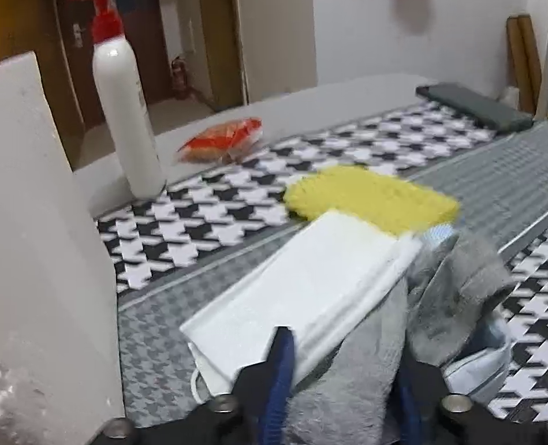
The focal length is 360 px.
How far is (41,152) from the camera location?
15.1 centimetres

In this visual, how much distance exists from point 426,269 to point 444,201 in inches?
4.11

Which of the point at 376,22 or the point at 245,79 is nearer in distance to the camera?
the point at 376,22

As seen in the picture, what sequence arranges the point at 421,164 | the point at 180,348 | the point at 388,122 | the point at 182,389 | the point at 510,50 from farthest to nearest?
1. the point at 510,50
2. the point at 388,122
3. the point at 421,164
4. the point at 180,348
5. the point at 182,389

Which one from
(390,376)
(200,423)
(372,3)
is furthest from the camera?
(372,3)

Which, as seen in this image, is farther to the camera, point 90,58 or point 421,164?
point 90,58

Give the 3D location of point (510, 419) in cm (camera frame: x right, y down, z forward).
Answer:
(10.1, 8.8, 11.3)

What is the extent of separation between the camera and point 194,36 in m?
2.744

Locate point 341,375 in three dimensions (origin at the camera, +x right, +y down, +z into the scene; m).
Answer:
(0.019, 0.046, 0.098)

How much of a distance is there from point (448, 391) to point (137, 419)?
5.74 inches

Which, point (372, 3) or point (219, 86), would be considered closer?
point (372, 3)

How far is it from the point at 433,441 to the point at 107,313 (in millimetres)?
184

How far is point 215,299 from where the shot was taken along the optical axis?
0.195 metres

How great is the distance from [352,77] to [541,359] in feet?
4.697

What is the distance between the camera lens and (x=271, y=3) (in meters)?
1.421

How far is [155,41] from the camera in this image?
3180 millimetres

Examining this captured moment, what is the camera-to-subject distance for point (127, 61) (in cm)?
25.4

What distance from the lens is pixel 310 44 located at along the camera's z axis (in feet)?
4.152

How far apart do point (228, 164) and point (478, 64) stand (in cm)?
193.4

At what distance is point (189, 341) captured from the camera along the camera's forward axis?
0.181 metres

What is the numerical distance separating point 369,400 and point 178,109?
338.1 centimetres

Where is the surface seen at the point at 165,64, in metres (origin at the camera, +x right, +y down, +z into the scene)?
(-1.193, -1.640, 3.368)

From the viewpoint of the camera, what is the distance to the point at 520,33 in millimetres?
1578
